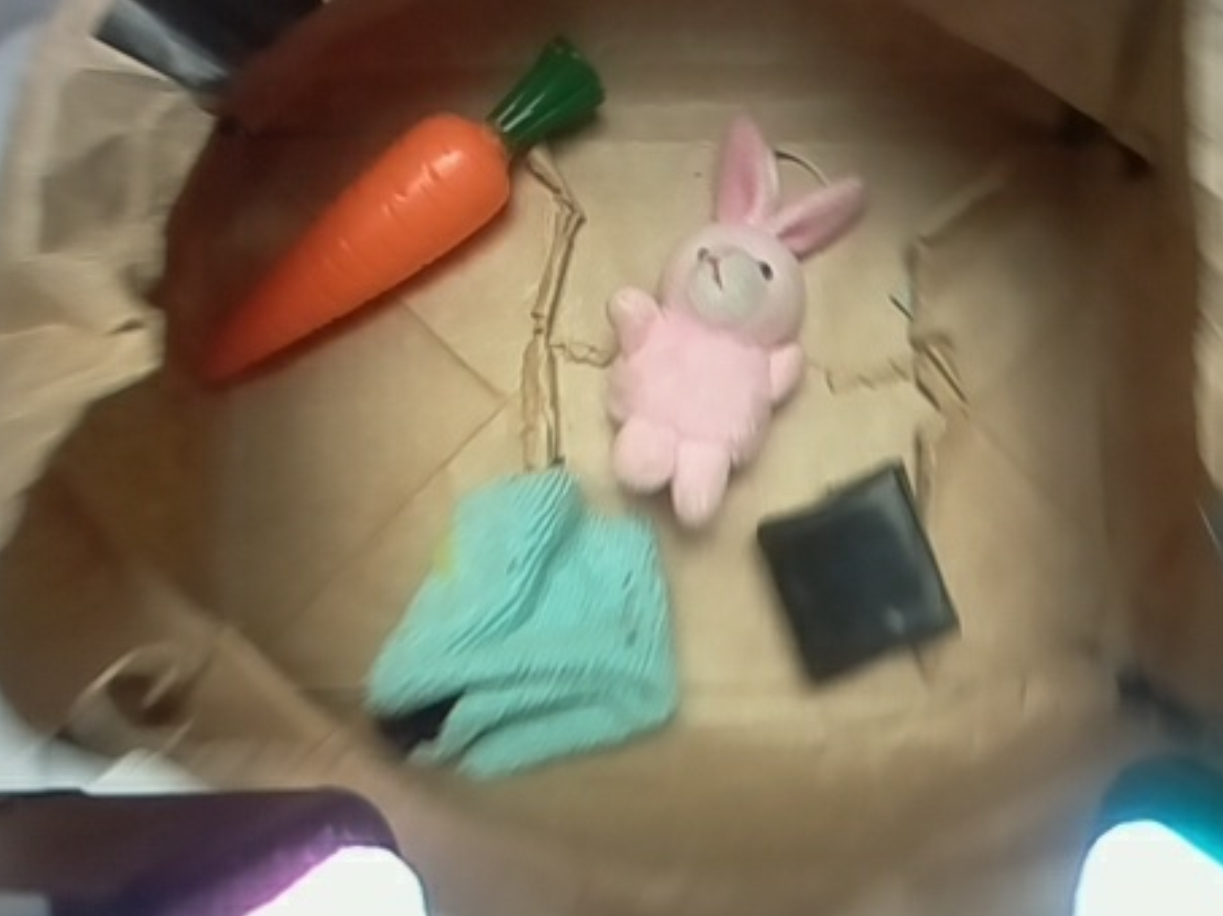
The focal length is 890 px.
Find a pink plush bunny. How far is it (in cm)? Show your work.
Location: (712, 354)
Opposite edges: (662, 288), (801, 370)
Size in pixels = √((801 − 662)² + (370 − 288)²) = 161 px
True size ≈ 4.2 cm
Distance from the camera = focal length × true size / size in pixels = 890 × 4.2 / 161 = 23.2 cm
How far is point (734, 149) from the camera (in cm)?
23.5
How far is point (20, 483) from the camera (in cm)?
12.7
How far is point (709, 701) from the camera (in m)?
0.246
